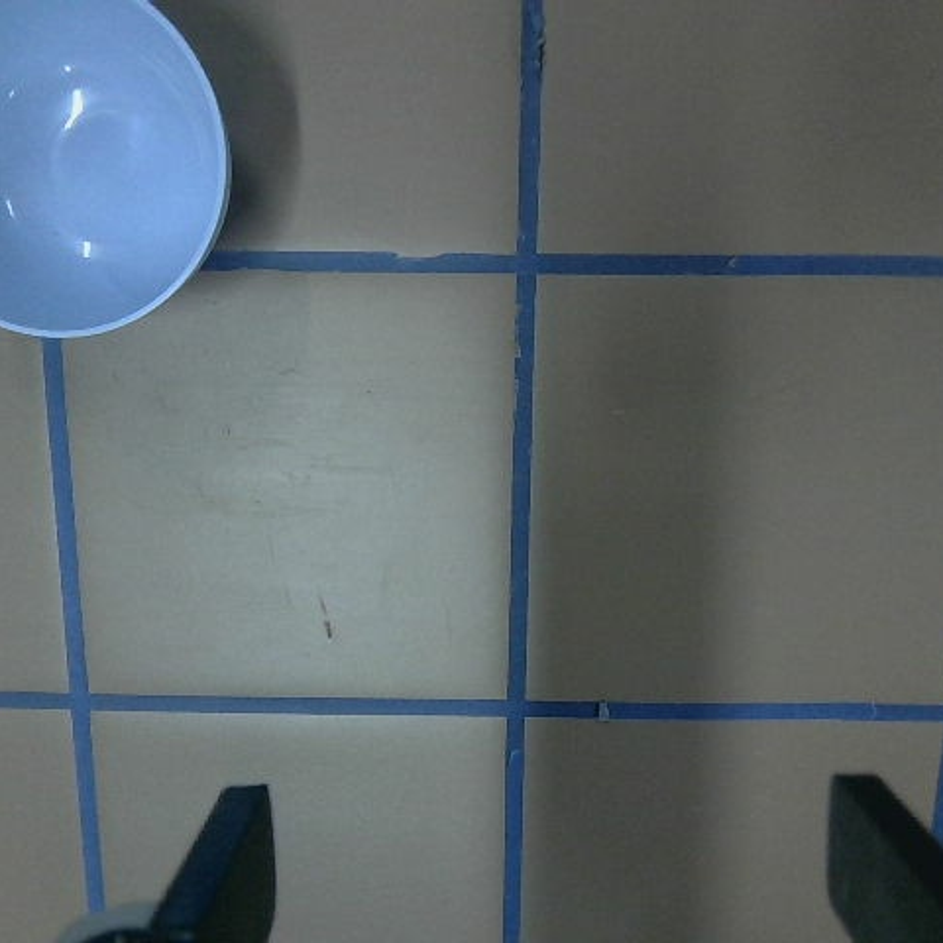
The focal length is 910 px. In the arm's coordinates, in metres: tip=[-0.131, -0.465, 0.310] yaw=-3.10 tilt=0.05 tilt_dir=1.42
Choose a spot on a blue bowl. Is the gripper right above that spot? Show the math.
Blue bowl: at (52, 167)
Going straight down, the gripper lands at: (507, 486)
Offset right in the image ≈ -0.213 m
Offset up in the image ≈ 0.159 m
Image right, in the arm's axes = (cos(yaw), sin(yaw)) = (cos(-3.10), sin(-3.10)) = (-0.999, -0.042)
Image up, in the arm's axes = (-sin(yaw), cos(yaw)) = (0.042, -0.999)
Move = offset right * image right + offset up * image up = -0.213 * (-0.999, -0.042) + 0.159 * (0.042, -0.999) = (0.219, -0.150) m
Goal = tip + move = (-0.131, -0.465) + (0.219, -0.150) = (0.088, -0.615) m
Length of the move = sqrt(0.219^2 + (-0.150)^2) = 0.265 m
Lined up (within 0.02 m)? 0.265 >= 0.02, so no
